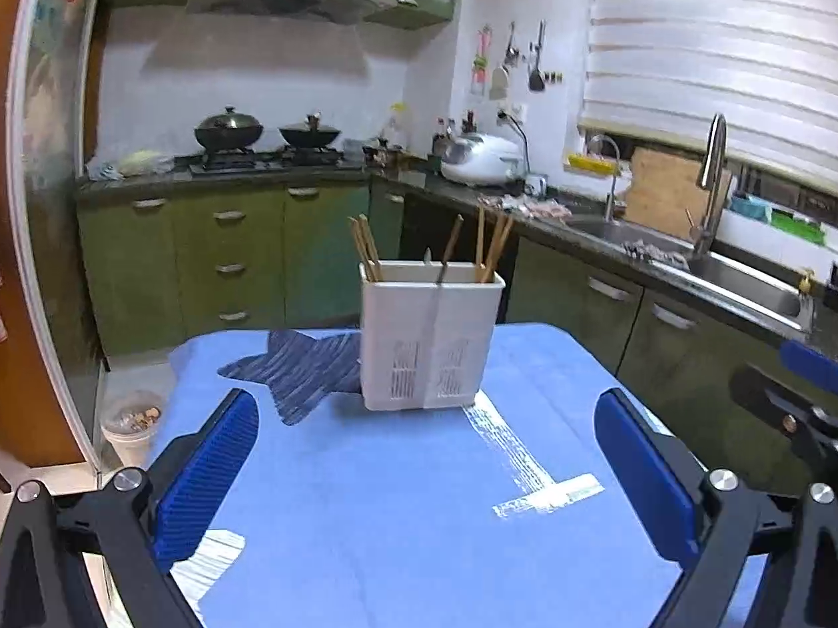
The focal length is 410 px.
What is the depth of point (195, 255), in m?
1.452
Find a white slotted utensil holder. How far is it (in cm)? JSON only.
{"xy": [431, 340], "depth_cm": 42.2}
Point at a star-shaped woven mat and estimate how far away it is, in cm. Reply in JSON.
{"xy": [304, 373], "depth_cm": 49.4}
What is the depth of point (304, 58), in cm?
189.5
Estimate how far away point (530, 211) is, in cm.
119.7
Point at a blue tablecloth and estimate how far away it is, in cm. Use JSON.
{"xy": [404, 543], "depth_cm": 28.6}
